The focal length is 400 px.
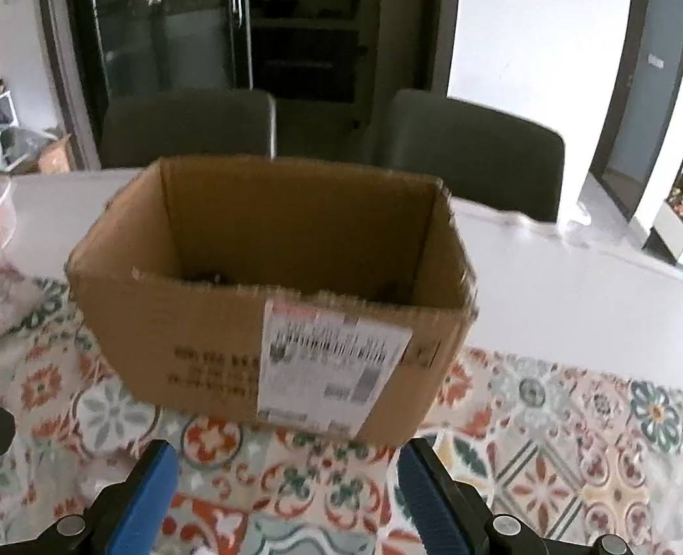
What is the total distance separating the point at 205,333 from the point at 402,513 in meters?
0.189

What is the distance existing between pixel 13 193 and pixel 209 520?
0.759m

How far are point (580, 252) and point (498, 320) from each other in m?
0.260

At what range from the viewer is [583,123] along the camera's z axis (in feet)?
3.936

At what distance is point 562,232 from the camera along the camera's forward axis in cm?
58.4

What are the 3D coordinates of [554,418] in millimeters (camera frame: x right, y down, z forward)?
(205, 122, 323)

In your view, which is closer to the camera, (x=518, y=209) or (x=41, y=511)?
(x=41, y=511)

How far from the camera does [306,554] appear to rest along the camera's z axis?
222 mm

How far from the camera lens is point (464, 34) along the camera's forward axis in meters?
1.097

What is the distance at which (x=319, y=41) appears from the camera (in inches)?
109.60

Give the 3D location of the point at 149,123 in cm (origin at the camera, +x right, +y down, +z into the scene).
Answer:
(-34.5, -30.6, 65.5)

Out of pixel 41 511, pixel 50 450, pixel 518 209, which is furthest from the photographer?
pixel 518 209

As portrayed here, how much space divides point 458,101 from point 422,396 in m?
0.662

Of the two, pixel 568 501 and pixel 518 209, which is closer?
pixel 568 501

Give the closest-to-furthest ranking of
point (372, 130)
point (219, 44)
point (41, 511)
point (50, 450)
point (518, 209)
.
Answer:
point (41, 511) < point (50, 450) < point (518, 209) < point (219, 44) < point (372, 130)

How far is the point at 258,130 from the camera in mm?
635

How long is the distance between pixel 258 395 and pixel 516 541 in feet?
0.705

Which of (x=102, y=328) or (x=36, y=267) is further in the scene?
(x=36, y=267)

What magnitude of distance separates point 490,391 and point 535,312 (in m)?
0.143

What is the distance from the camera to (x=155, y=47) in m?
1.307

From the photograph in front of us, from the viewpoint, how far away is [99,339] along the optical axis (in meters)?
0.238

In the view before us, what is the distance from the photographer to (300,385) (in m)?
0.242

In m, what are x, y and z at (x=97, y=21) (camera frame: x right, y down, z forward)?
(-0.940, -1.138, 1.197)
